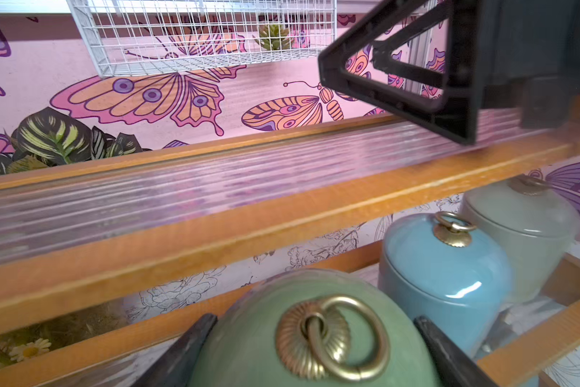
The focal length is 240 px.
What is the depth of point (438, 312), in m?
0.137
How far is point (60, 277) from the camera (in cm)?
6.6
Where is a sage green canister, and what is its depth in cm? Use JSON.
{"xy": [243, 361], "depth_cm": 6.6}
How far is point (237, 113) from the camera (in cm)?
47.0
